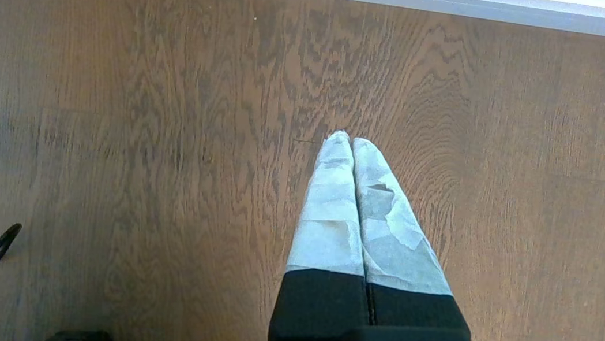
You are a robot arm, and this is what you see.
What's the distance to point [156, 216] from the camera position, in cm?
58.1 cm.
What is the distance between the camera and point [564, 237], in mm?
572 mm.
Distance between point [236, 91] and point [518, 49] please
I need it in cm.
43.8 cm.
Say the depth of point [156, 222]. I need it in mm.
581 mm.
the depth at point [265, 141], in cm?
57.1 cm.
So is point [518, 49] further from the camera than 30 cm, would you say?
Yep.
